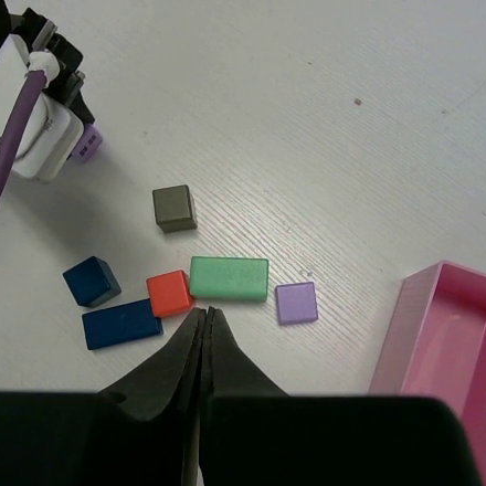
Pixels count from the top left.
Query: Which side of the blue brick located at (118, 325), left or right as the camera sees it, would you poke so that it slides farther from the green brick located at (231, 278)? Answer in JSON.
Result: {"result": "right"}
Query: If someone meant to list the blue brick located at (118, 325) and the light purple cube located at (297, 308) from right to left but mistakenly went left to right, which would they name first, the blue brick located at (118, 325) or the light purple cube located at (297, 308)? Answer in JSON.
Result: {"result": "the blue brick"}
